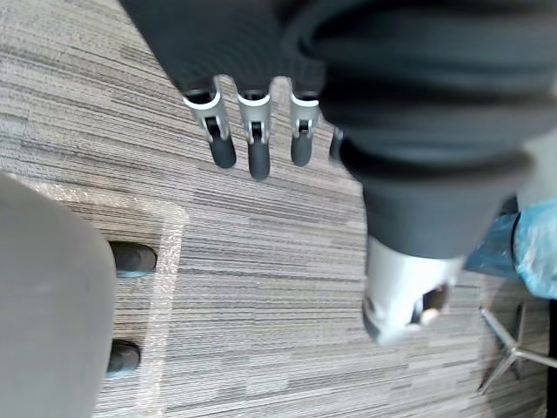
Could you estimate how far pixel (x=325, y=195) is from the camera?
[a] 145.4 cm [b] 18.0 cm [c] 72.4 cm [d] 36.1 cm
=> [c] 72.4 cm
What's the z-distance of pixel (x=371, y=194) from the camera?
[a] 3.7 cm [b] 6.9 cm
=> [b] 6.9 cm
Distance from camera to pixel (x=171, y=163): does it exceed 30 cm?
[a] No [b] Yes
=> [b] Yes
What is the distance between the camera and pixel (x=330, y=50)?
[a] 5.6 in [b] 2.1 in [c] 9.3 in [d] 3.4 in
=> [b] 2.1 in
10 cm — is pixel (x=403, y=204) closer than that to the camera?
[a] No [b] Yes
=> [b] Yes
